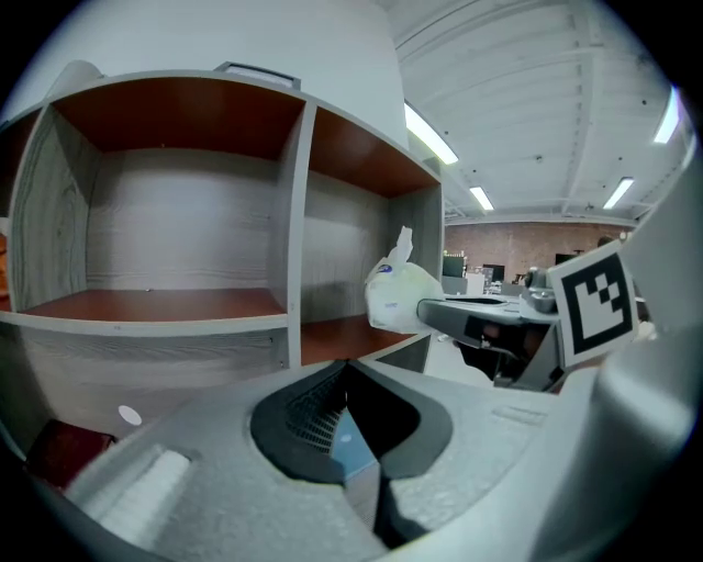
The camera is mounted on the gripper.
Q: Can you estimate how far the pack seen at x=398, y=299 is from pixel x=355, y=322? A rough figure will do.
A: 14 cm
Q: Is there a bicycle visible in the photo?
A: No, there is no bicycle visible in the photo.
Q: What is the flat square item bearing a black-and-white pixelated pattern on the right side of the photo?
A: A fiducial marker
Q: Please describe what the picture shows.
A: The picture shows a wrist-camera view of a dark-tipped gripper in front of a grey wooden shelving unit with reddish-brown shelf surfaces, while another robotic arm holds a pale, soft-looking package near the right-hand compartment in a room with a white ceiling and a brick wall.
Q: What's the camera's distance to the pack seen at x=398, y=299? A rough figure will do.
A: 18 cm
